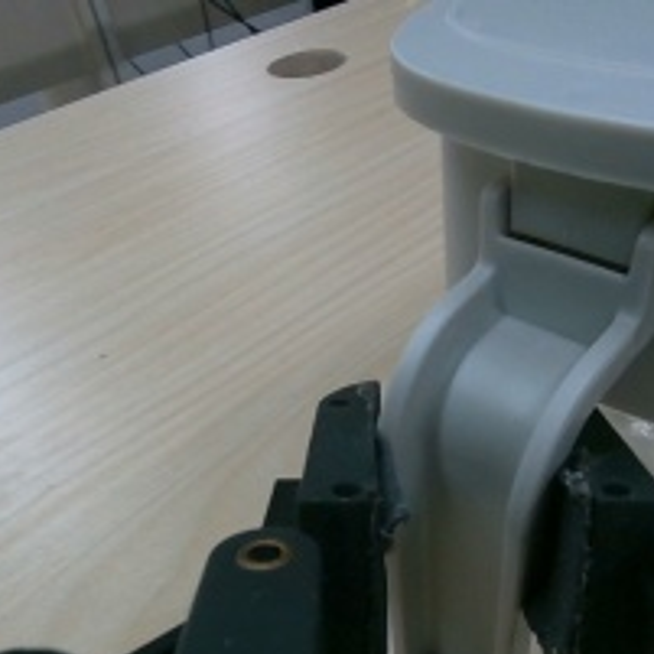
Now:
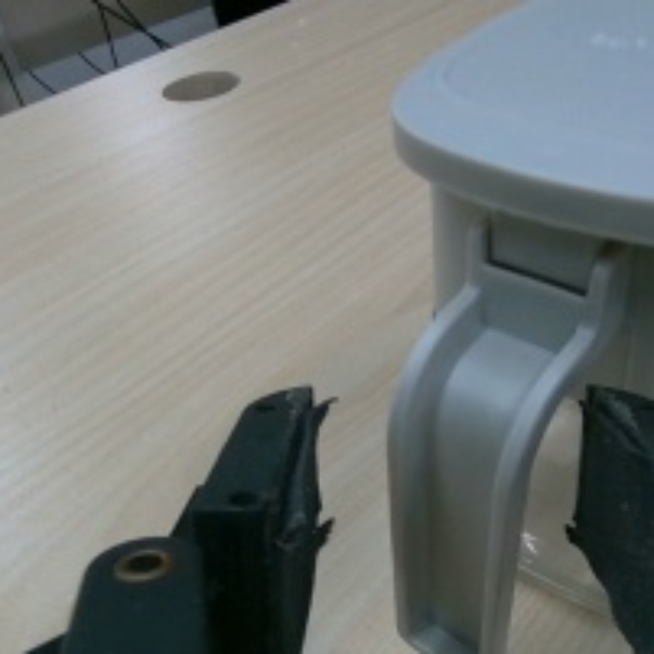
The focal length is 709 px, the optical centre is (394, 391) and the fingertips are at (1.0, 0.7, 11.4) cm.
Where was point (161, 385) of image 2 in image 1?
[261, 361]
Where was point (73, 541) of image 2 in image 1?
[165, 518]
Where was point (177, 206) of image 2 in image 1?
[280, 180]
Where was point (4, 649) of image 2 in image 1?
[90, 627]
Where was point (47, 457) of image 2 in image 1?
[141, 428]
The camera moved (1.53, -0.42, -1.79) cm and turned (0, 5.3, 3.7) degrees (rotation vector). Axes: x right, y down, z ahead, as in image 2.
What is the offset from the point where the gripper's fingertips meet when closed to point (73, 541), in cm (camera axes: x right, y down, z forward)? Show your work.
In image 1: (165, 518)
Lens distortion: small, but the parallax is too slight for a reliable depth
Depth by eye ~ 19.3 cm
Right of the camera = (x - centre x) * depth / focal length = (73 - 394) * 19.3 / 709 = -8.7 cm
Down from the camera = (y - centre y) * depth / focal length = (541 - 391) * 19.3 / 709 = 4.1 cm
Offset = (right, down, depth) - fingertips = (-8.7, 4.1, 19.3) - (1.0, 0.7, 11.4) = (-9.7, 3.4, 7.9) cm
Would the fingertips close on that exact spot? no
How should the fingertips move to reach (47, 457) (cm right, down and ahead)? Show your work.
In image 1: (141, 428)
Lens distortion: small, but the parallax is too slight for a reliable depth
Depth by eye ~ 21.7 cm
Right of the camera = (x - centre x) * depth / focal length = (47 - 394) * 21.7 / 709 = -10.6 cm
Down from the camera = (y - centre y) * depth / focal length = (457 - 391) * 21.7 / 709 = 2.0 cm
Offset = (right, down, depth) - fingertips = (-10.6, 2.0, 21.7) - (1.0, 0.7, 11.4) = (-11.6, 1.3, 10.3) cm
Would the fingertips close on that exact spot? no
